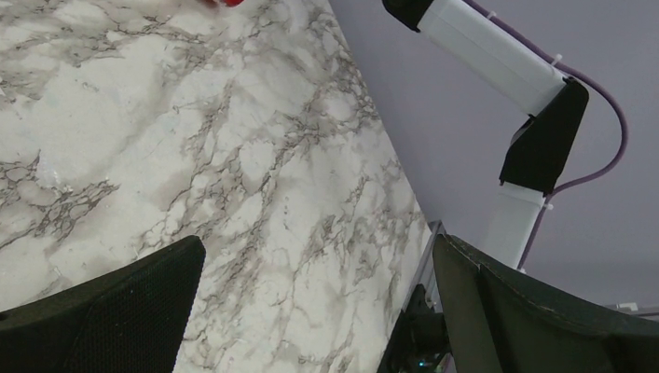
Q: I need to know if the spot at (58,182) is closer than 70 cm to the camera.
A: yes
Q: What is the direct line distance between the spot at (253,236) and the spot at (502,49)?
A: about 35.1 cm
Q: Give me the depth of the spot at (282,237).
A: about 46.9 cm
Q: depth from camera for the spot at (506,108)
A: about 73.3 cm
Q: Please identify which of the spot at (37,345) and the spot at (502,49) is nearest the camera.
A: the spot at (37,345)
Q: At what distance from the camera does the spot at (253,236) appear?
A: about 43.2 cm
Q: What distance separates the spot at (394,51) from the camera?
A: about 77.4 cm
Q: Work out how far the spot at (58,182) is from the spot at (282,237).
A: about 23.6 cm
